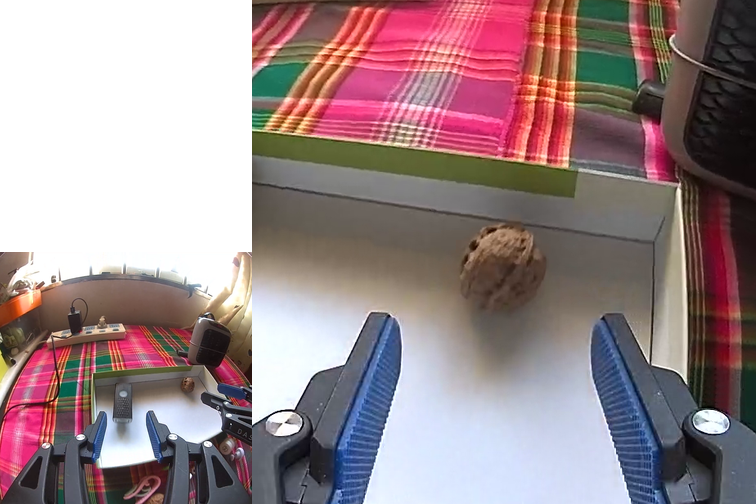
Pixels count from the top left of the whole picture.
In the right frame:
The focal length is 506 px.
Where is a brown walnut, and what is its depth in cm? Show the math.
Location: (501, 266)
Edges: (499, 311), (506, 223)
Span in pixels = sqrt((506 - 499)**2 + (311 - 223)**2) = 88 px
Physical span ~ 2.9 cm
Depth = focal length * physical span / span in pixels = 506 * 2.9 / 88 = 16.7 cm
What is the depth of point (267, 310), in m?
0.178
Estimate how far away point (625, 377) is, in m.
0.091
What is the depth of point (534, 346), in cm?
16.9
